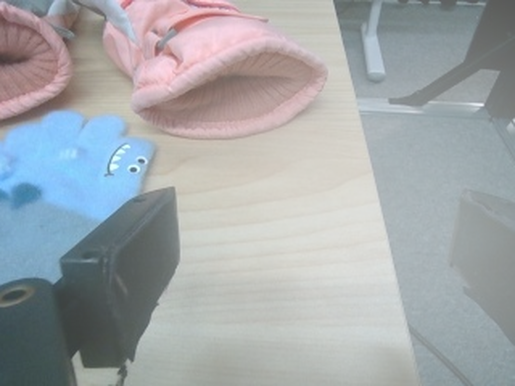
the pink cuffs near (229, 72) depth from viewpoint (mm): 174
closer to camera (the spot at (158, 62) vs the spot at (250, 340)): spot at (250, 340)
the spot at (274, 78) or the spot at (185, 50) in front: spot at (185, 50)
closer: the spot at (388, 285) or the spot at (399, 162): spot at (388, 285)
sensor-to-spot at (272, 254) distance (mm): 140
